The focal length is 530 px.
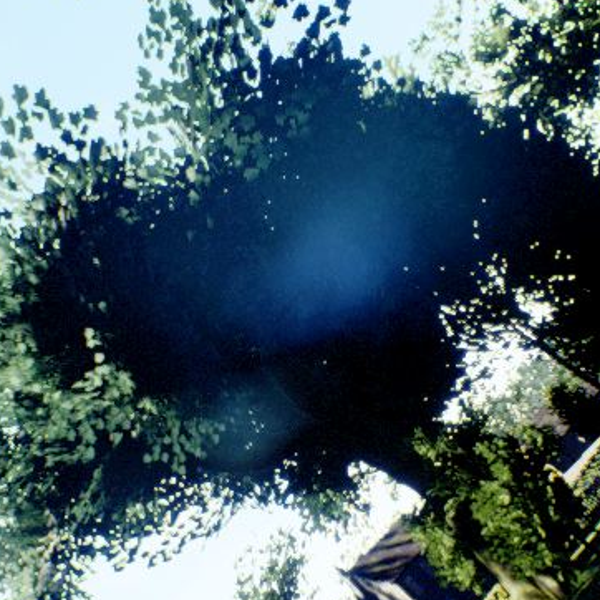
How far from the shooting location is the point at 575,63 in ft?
121

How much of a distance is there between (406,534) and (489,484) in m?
47.3

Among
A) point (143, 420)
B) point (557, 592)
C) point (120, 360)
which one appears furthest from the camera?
point (557, 592)

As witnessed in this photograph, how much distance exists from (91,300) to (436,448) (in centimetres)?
1288

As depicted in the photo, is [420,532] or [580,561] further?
[420,532]

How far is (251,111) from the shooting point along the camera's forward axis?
816 inches

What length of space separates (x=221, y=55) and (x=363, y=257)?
40.1 feet

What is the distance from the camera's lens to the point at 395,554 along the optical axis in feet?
177

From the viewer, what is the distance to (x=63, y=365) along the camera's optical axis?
60.7ft

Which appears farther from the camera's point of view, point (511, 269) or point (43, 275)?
point (511, 269)

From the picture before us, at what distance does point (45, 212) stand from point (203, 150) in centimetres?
949

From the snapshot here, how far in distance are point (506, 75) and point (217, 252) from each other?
2592 cm

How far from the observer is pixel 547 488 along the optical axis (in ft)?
46.4

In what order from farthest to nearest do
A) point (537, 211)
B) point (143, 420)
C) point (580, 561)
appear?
1. point (537, 211)
2. point (580, 561)
3. point (143, 420)

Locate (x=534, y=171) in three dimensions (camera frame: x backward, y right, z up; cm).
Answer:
(-2724, 1147, 617)

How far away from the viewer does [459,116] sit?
100 ft

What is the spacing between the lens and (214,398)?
18.9 meters

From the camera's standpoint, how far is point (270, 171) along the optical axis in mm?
22738

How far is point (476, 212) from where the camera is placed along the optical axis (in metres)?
30.9

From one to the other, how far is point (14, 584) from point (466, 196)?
98.0 ft

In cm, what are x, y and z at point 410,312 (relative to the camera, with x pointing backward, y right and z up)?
(-2795, 569, -77)

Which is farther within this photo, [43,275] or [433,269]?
[433,269]

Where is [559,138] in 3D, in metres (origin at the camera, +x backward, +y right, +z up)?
(-30.11, 13.92, 8.54)
